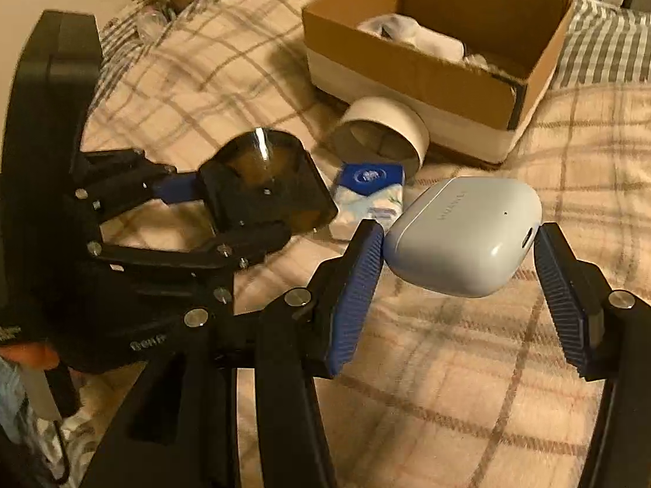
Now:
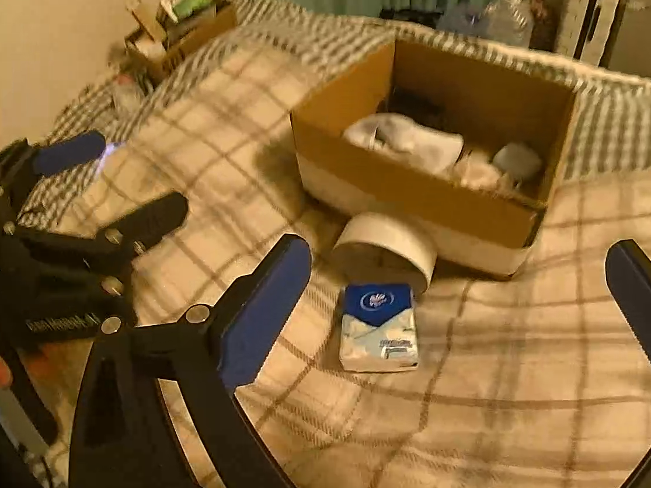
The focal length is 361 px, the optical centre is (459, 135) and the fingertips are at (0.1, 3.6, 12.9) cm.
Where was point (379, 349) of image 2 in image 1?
[365, 214]
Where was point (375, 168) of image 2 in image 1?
[375, 53]
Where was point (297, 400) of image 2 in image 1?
[283, 265]
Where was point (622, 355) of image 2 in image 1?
[595, 234]
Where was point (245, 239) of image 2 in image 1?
[255, 122]
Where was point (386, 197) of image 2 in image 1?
[384, 81]
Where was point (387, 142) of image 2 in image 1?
[391, 37]
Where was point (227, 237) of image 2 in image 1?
[238, 120]
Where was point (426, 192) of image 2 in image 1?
[420, 72]
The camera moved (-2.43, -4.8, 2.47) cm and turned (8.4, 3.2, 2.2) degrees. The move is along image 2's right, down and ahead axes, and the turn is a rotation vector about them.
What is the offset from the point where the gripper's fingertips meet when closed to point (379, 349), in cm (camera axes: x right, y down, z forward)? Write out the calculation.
Match in image 1: (365, 214)
Lens distortion: too large to triangulate
Depth by eye ≈ 20.5 cm
Right of the camera ≈ -5.3 cm
Down from the camera ≈ 14.2 cm
Offset = (right, down, depth) - fingertips = (-5.3, 14.2, 20.5) - (0.1, 3.6, 12.9) = (-5.4, 10.6, 7.6) cm
Between the fingers? no
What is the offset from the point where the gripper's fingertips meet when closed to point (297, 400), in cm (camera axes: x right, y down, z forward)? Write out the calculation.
Match in image 1: (283, 265)
Lens distortion: too large to triangulate
Depth by eye ≈ 17.2 cm
Right of the camera ≈ -10.7 cm
Down from the camera ≈ 17.5 cm
Offset = (right, down, depth) - fingertips = (-10.7, 17.5, 17.2) - (0.1, 3.6, 12.9) = (-10.8, 13.9, 4.3) cm
Between the fingers? no
